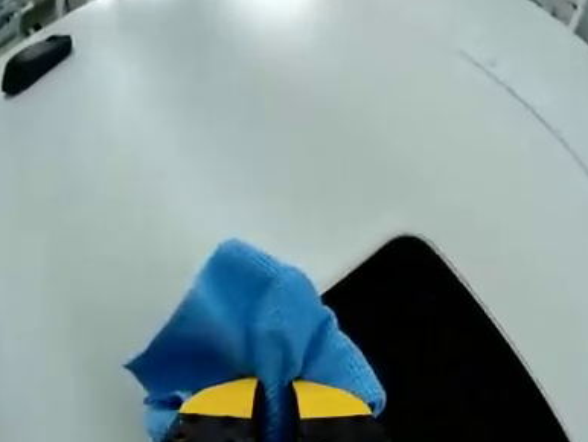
The straight-line distance between point (334, 69) and the blue cloth at (249, 313) is 8.1 inches.
The straight-line distance between point (197, 317) and point (198, 41) is 10.3 inches.
The straight-line distance between point (195, 250) and point (322, 282) is 2.6 inches.
The straight-line distance between point (15, 237) and point (73, 313) is 3.2 inches.
When point (322, 282) and the blue cloth at (249, 313) are compared by camera distance, the farther is point (322, 282).
Point (73, 313) has a depth from the camera of 5.4 inches.
The camera is separated from point (195, 250) by 6.2 inches.
Point (197, 317) lies at roughly 4.2 inches from the camera.
